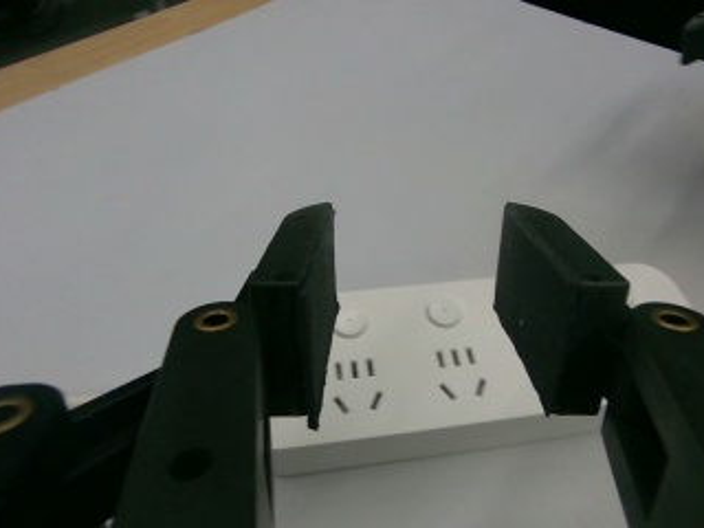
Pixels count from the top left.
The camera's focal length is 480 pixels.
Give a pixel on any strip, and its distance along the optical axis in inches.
[403, 381], 7.5 inches
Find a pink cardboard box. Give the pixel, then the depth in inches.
There isn't a pink cardboard box in this view.
